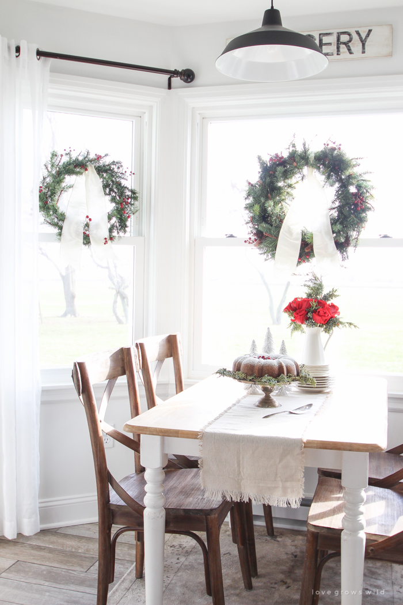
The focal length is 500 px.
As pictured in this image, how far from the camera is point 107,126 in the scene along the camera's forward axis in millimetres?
2863

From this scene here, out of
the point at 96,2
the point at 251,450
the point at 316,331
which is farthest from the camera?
the point at 96,2

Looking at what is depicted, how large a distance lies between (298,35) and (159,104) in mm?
1279

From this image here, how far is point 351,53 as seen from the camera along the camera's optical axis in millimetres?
2643

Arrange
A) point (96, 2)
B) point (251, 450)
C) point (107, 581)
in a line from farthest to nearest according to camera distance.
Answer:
1. point (96, 2)
2. point (107, 581)
3. point (251, 450)

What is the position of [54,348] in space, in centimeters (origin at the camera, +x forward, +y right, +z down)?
(280, -81, 26)

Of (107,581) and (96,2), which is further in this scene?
(96,2)

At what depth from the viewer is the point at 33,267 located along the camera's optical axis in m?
2.54

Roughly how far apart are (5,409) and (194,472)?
103cm

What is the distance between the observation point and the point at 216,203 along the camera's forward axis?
294 centimetres

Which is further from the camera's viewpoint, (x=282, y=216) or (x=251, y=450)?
(x=282, y=216)

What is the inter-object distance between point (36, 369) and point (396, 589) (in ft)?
6.27

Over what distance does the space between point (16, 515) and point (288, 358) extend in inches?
65.5

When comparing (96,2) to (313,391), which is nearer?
(313,391)

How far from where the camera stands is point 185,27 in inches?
111

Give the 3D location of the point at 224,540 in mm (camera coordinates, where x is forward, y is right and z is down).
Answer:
(2529, 117, 1190)

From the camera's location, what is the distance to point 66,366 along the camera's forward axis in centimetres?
281

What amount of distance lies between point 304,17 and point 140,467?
7.98ft

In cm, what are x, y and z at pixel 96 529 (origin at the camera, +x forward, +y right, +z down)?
(266, -55, 119)

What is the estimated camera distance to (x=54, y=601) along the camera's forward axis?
6.61 feet

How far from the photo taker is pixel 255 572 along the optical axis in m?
2.21

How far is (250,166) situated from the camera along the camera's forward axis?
9.42 feet

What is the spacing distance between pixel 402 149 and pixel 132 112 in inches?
59.5
